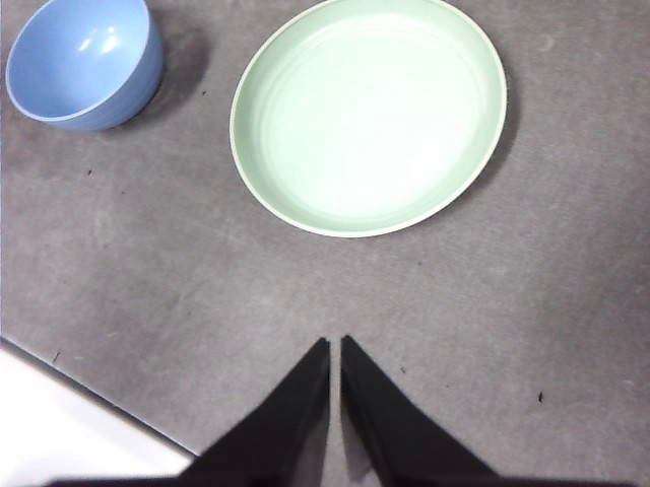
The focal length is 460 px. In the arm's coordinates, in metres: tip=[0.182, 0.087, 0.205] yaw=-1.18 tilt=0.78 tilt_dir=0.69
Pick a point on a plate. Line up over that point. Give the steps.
Plate: pixel (368, 114)
Going straight down, the gripper lands at: (415, 391)
Error right in the picture ≈ -0.023 m
Error up in the picture ≈ 0.206 m
Picture right, in the arm's axes = (cos(yaw), sin(yaw)) = (cos(-1.18), sin(-1.18)) = (0.381, -0.925)
Picture up, in the arm's axes = (-sin(yaw), cos(yaw)) = (0.925, 0.381)
Move = error right * picture right + error up * picture up = -0.023 * (0.381, -0.925) + 0.206 * (0.925, 0.381) = (0.182, 0.100) m
New position = tip + move = (0.182, 0.087) + (0.182, 0.100) = (0.364, 0.187) m
Length of the move = sqrt(0.182^2 + 0.100^2) = 0.208 m
Lined up already (within 0.02 m)? 0.208 >= 0.02, so no
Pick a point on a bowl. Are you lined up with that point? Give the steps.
Bowl: pixel (86, 61)
Going straight down, the gripper lands at: (415, 391)
Error right in the picture ≈ -0.285 m
Error up in the picture ≈ 0.296 m
Picture right, in the arm's axes = (cos(yaw), sin(yaw)) = (cos(-1.18), sin(-1.18)) = (0.381, -0.925)
Picture up, in the arm's axes = (-sin(yaw), cos(yaw)) = (0.925, 0.381)
Move = error right * picture right + error up * picture up = -0.285 * (0.381, -0.925) + 0.296 * (0.925, 0.381) = (0.165, 0.376) m
New position = tip + move = (0.182, 0.087) + (0.165, 0.376) = (0.347, 0.463) m
Length of the move = sqrt(0.165^2 + 0.376^2) = 0.411 m
Lined up (within 0.02 m)? 0.411 >= 0.02, so no
